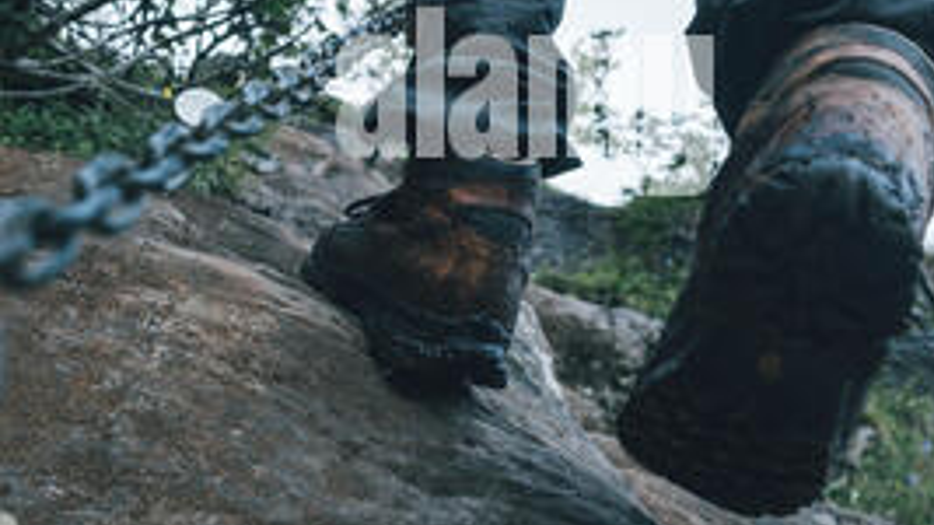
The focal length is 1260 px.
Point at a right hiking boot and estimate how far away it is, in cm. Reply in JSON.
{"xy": [795, 274], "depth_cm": 65.8}
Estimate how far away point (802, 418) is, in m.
0.691
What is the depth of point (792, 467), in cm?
70.4
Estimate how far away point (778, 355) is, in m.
0.679
